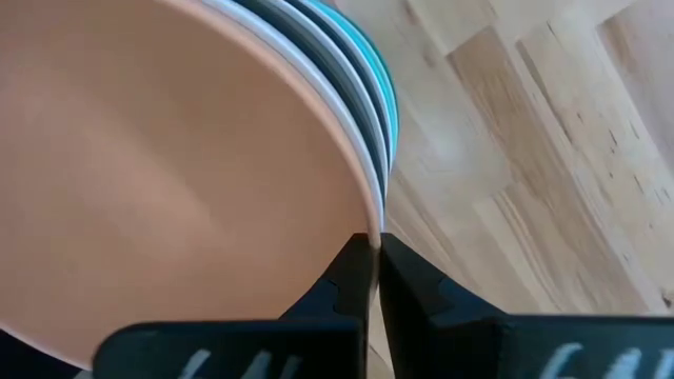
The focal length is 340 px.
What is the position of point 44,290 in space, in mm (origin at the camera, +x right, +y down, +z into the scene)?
(-114, 38, 130)

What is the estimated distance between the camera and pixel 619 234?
11.43 inches

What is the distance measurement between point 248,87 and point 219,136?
0.026m

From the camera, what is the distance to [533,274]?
1.049 ft

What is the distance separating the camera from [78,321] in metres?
0.131

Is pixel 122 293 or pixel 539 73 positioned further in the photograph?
pixel 539 73

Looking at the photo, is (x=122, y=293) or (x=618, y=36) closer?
(x=122, y=293)

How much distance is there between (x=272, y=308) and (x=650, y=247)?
1.078ft

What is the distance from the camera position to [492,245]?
1.039 feet

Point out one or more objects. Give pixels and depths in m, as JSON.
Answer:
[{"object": "salmon-pink bowl", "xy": [158, 158], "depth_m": 0.135}]

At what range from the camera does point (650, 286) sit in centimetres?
30.3

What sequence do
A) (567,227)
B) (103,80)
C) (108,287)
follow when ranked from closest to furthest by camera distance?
(103,80) → (108,287) → (567,227)

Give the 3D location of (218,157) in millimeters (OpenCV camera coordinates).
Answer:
(-47, -12, 128)

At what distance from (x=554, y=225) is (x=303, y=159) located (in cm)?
27.4

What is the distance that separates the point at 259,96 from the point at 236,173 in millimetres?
35

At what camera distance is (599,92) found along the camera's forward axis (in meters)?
0.253

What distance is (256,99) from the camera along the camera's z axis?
0.354ft

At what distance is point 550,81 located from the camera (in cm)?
25.6
